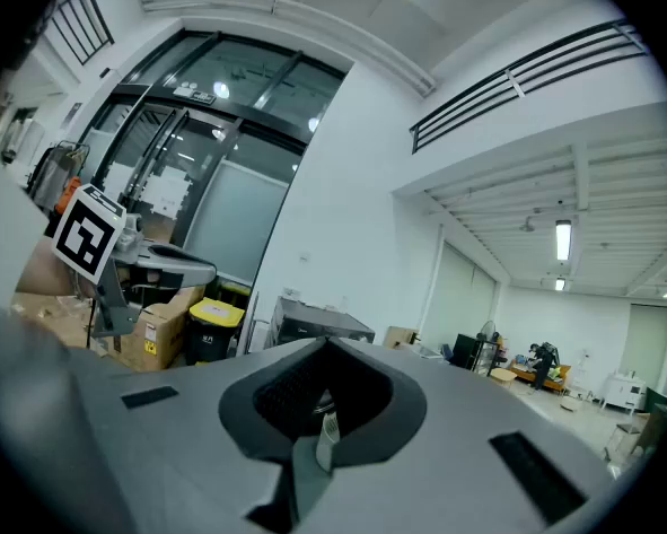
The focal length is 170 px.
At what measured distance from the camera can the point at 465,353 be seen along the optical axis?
249.7 cm

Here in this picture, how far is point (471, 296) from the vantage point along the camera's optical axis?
11.036 feet

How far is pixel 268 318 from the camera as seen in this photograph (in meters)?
1.569

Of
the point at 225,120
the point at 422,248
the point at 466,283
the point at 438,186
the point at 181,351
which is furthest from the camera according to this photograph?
the point at 466,283

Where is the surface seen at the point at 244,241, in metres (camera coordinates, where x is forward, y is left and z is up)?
(1.738, 0.987, 0.281)

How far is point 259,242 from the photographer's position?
1796 mm

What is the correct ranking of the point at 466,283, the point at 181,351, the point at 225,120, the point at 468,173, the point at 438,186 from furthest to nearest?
the point at 466,283
the point at 438,186
the point at 225,120
the point at 468,173
the point at 181,351

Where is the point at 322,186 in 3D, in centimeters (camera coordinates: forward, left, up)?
(169.5, 11.8, 85.2)

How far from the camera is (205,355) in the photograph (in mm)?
1064

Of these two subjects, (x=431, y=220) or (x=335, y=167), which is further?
(x=431, y=220)

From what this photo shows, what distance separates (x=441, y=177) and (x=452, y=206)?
107.3cm

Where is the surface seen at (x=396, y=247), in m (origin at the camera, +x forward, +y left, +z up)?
(2.135, -0.822, 0.245)

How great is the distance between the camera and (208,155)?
4.732 feet

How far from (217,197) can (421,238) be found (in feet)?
8.950

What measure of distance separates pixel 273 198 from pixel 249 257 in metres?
0.743

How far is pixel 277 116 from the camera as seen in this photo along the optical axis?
1.618m

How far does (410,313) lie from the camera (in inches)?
91.18

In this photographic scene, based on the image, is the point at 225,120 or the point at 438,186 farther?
the point at 438,186

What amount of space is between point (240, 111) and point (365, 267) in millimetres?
2462

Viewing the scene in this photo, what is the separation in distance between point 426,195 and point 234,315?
2.813 metres

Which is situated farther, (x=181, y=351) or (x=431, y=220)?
(x=431, y=220)

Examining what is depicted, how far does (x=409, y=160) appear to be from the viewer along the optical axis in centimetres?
182.8

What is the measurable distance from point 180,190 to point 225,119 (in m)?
1.053
